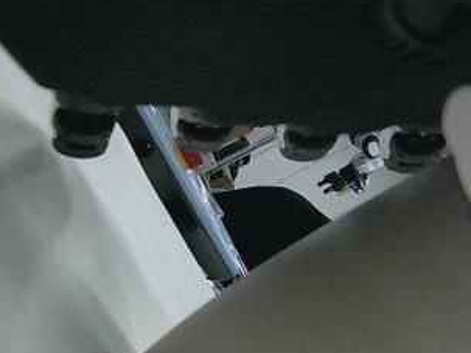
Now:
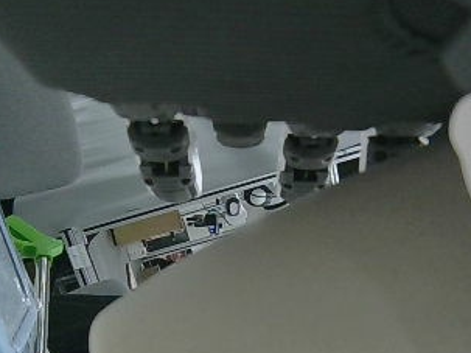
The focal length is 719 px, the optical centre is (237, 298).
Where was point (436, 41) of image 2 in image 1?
on the gripper
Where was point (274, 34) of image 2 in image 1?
on the gripper
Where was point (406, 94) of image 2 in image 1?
on the gripper
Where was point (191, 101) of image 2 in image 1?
on the gripper
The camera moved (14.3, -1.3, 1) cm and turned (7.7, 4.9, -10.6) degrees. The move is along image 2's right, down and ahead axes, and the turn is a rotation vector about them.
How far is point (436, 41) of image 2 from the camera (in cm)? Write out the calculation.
Match in image 1: it moves with the camera, so can't triangulate
Depth ~ 7.9 cm
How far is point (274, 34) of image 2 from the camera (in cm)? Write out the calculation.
Match in image 1: it moves with the camera, so can't triangulate
Depth ~ 7.9 cm
